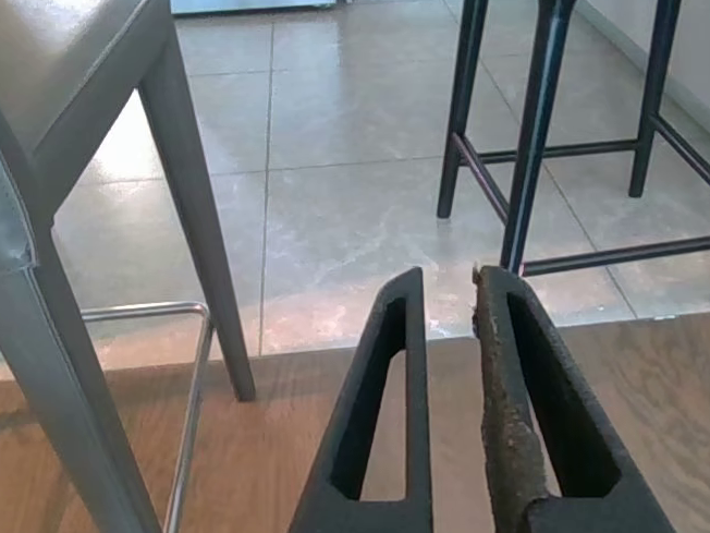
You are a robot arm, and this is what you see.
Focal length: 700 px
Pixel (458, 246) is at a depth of 1.3 meters.
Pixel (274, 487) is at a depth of 0.9 meters.
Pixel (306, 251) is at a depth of 1.3 meters.
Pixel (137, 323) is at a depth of 1.2 meters.
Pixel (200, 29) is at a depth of 2.3 meters.
